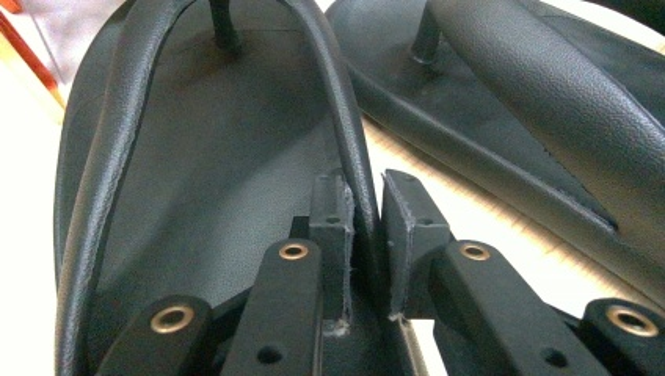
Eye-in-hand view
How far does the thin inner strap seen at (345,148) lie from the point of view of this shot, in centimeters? About 9.7 centimeters from the camera.
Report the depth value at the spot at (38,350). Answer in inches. It's about 5.0 inches away.
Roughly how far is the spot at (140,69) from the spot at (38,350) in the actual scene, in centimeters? Approximately 11.7 centimeters.
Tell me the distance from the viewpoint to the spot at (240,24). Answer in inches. Looks like 7.6 inches.
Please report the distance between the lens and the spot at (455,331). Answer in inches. The depth is 2.6 inches.
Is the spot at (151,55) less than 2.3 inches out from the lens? No.
